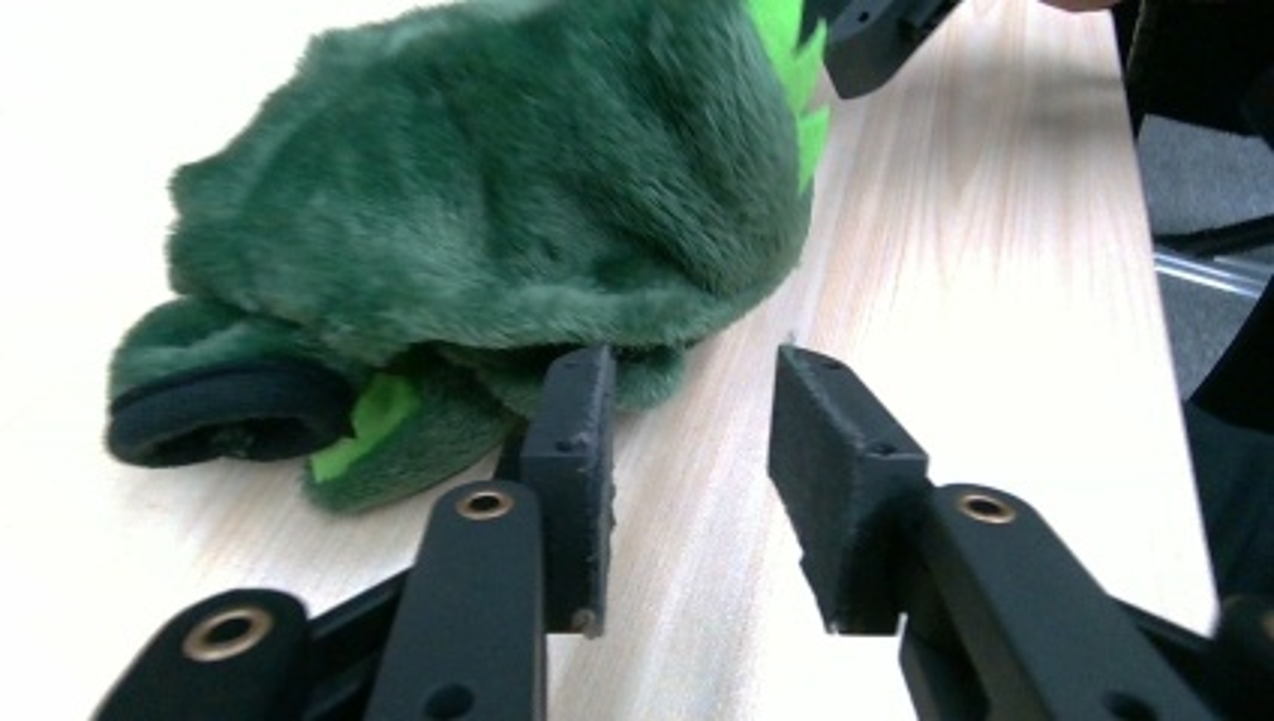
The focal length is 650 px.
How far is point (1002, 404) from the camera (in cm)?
18.4
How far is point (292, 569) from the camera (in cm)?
14.6
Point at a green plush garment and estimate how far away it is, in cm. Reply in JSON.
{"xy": [506, 193], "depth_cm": 13.3}
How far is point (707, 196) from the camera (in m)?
0.13
